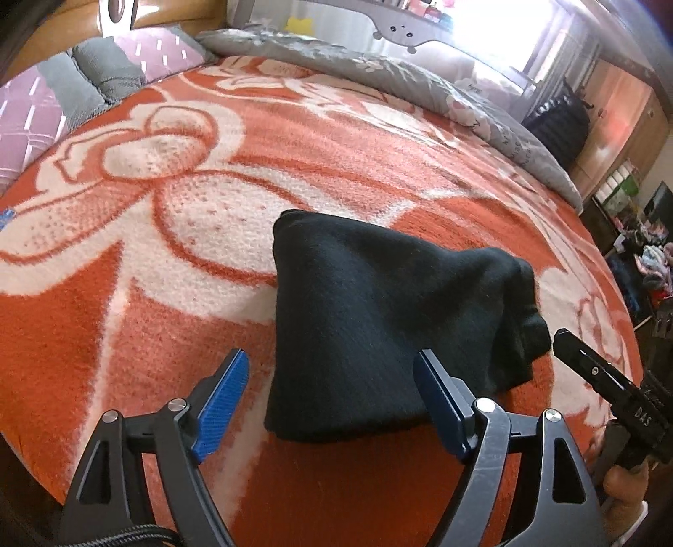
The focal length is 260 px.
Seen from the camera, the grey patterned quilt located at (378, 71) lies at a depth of 26.3 inches.
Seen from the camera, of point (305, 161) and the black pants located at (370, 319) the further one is point (305, 161).
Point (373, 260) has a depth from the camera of 6.9 inches.
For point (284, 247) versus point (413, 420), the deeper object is point (284, 247).
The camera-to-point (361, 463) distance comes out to 5.8 inches.
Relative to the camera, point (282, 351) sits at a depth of 5.1 inches.
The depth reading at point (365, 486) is 5.4 inches.
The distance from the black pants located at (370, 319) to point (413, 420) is 2.6 inches.
